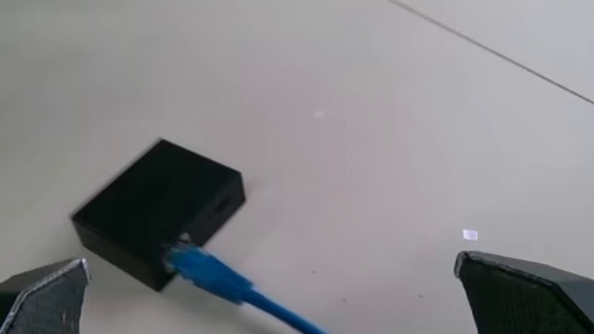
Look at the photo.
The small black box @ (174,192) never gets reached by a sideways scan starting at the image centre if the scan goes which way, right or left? right
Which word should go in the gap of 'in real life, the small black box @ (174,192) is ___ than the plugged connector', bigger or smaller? bigger
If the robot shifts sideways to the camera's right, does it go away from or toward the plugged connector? away from
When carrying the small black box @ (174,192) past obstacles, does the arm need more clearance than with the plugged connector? yes
